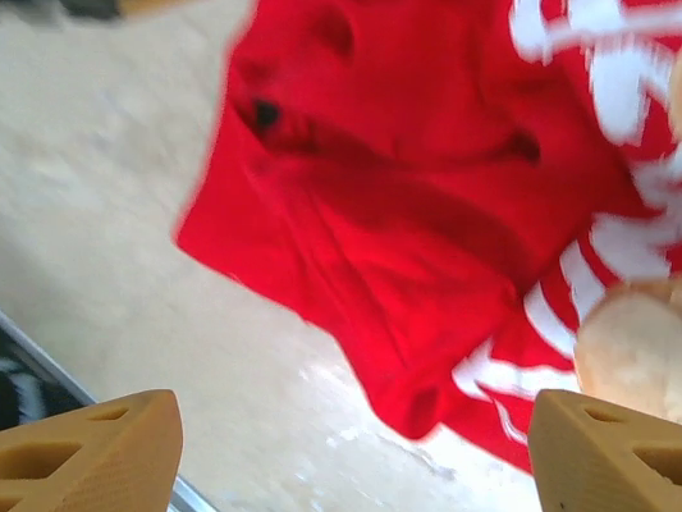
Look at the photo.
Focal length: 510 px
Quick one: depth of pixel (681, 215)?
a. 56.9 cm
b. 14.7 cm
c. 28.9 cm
b.

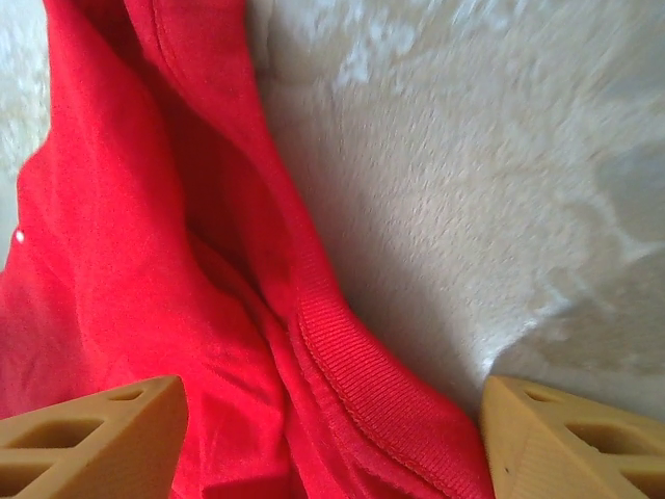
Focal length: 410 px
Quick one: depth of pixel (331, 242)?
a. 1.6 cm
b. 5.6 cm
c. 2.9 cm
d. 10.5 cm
d.

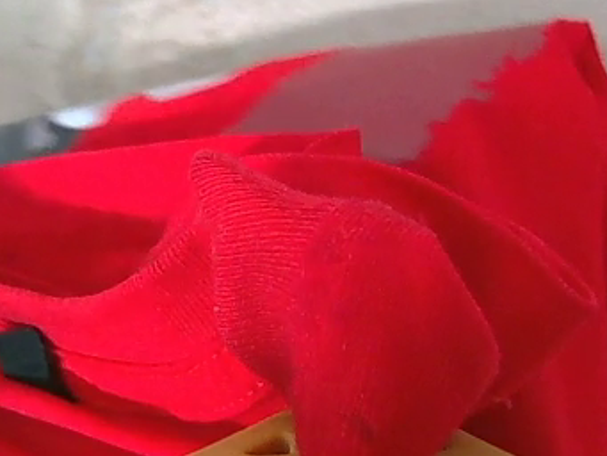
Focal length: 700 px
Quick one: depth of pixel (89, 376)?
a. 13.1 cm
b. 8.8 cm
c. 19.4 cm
a.

